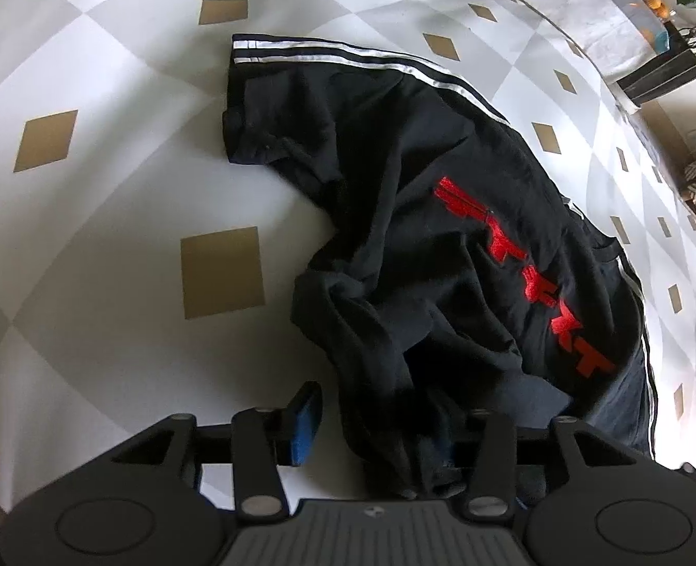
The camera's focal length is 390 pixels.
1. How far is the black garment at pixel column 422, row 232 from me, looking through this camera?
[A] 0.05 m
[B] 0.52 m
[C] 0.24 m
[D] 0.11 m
[C] 0.24 m
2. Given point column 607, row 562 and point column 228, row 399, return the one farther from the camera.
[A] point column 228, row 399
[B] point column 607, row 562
[A] point column 228, row 399
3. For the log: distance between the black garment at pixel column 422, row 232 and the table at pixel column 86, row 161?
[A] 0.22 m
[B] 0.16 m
[A] 0.22 m
